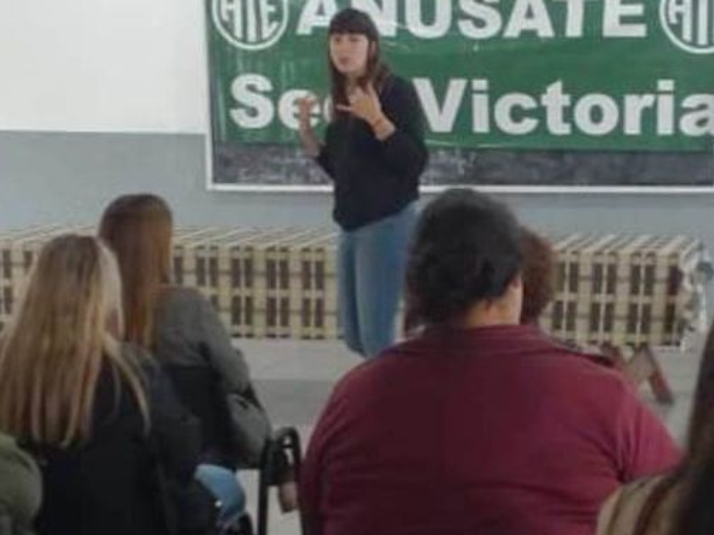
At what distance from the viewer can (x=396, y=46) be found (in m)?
7.30

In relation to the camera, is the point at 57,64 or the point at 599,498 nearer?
the point at 599,498

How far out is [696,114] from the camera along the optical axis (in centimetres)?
694

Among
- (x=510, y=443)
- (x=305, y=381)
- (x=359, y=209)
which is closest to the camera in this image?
(x=510, y=443)

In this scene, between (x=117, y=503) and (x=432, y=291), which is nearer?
(x=432, y=291)

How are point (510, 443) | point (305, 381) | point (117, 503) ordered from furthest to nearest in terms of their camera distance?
point (305, 381) > point (117, 503) > point (510, 443)

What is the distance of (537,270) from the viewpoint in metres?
3.19

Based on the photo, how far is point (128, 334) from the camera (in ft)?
10.8

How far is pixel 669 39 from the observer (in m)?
6.92

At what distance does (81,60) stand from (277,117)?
0.97m

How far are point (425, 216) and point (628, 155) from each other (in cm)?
465

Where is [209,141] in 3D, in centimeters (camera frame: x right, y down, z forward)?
(-64, -55, 761)

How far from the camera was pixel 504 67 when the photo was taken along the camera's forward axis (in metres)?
7.17

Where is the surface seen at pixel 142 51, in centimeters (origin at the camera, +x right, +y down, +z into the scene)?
(-93, -94, 769)

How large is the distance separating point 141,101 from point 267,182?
2.25 feet

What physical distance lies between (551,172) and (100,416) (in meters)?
4.55

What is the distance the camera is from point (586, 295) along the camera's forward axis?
5.55 meters

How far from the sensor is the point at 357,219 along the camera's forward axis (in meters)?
5.35

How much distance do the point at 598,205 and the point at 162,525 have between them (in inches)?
177

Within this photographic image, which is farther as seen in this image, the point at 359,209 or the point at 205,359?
the point at 359,209

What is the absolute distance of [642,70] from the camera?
22.9 ft

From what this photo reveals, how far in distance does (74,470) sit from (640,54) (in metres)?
4.57

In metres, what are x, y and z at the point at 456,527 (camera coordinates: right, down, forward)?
(0.13, 0.34, 2.22)
